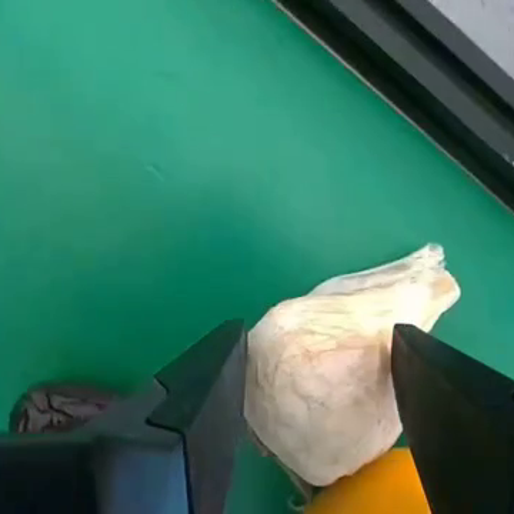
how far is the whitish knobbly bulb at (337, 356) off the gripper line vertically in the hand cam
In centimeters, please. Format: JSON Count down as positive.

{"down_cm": 0.6}

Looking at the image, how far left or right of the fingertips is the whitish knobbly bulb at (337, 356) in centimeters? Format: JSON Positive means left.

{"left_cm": -0.3}

